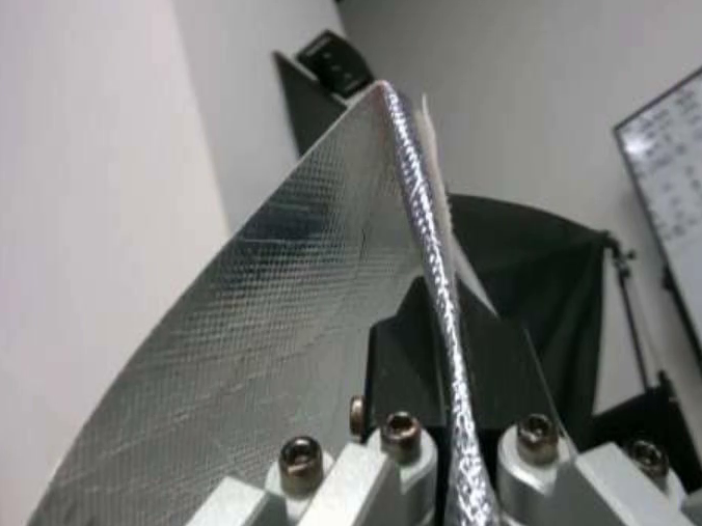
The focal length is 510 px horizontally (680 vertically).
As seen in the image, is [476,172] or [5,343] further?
[476,172]

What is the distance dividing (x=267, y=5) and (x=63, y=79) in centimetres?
53.6

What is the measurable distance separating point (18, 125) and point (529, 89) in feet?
7.636

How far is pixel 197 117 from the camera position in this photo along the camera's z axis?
104.9cm

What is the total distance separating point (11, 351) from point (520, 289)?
1.275 meters

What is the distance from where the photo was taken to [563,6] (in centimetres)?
266.0

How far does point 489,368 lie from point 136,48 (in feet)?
3.964

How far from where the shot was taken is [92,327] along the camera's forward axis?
1181mm

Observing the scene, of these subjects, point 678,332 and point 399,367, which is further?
point 678,332

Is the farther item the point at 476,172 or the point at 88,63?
the point at 476,172

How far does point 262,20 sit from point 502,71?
5.905 ft

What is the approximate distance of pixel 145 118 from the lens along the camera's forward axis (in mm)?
1124

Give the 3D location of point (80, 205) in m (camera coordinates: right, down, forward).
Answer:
(-0.614, -0.096, 1.216)

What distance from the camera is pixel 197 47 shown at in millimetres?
1128

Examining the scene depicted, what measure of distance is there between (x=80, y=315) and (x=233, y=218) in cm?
45.3

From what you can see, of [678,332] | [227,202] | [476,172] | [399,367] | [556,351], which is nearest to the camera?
[399,367]

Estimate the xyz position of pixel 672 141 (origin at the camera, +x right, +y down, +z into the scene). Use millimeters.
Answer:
(1434, -408, 2131)

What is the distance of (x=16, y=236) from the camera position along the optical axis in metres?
1.327

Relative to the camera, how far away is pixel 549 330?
1.211 m

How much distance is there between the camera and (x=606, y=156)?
2514mm

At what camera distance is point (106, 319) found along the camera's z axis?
1162 millimetres

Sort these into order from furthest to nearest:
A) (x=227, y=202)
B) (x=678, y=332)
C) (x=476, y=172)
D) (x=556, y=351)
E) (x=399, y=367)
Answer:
(x=476, y=172) > (x=678, y=332) > (x=556, y=351) > (x=227, y=202) > (x=399, y=367)

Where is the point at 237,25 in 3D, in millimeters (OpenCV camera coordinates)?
(-278, -443, 1304)
